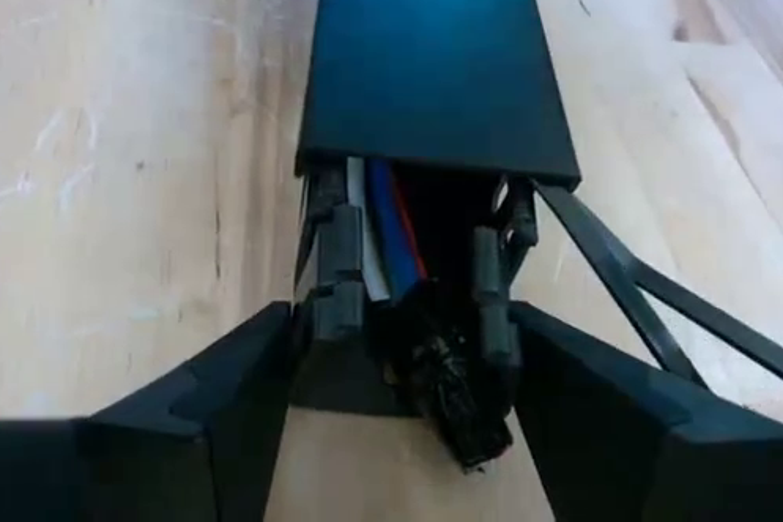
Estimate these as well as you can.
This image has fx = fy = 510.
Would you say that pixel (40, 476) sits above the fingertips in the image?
no

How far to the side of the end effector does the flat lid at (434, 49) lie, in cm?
1.0 centimeters right

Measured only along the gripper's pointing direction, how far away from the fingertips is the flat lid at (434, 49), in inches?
1.0 inches

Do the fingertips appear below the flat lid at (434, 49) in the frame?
yes

